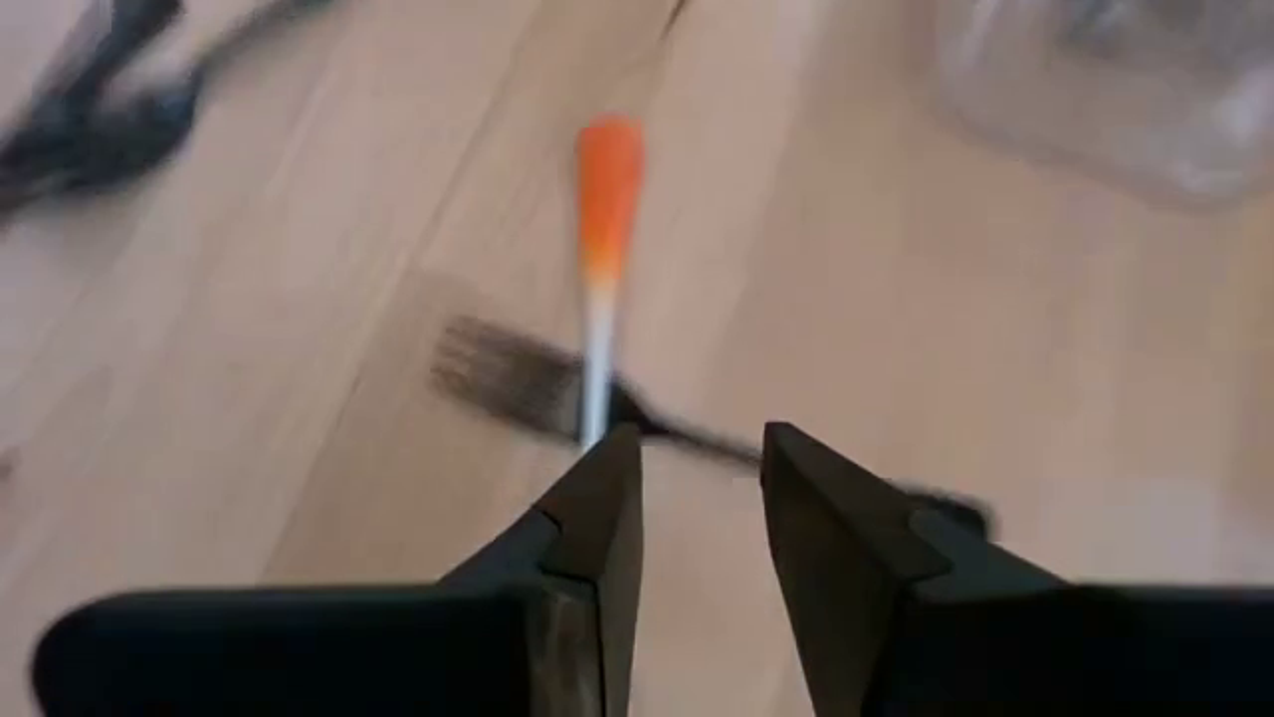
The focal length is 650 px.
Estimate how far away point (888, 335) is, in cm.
21.1
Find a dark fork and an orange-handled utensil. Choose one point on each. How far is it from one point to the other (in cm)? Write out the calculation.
Dark fork: at (510, 375), depth: about 18.4 cm
Orange-handled utensil: at (612, 152), depth: about 20.4 cm
Offset across the image: about 7.5 cm
Depth offset = 20.4 - 18.4 = 2.0 cm
Total distance = sqrt(offset across the image^2 + depth offset^2) = sqrt(7.5^2 + 2.0^2) = 7.8 cm
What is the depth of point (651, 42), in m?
0.217
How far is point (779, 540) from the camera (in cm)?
9.4
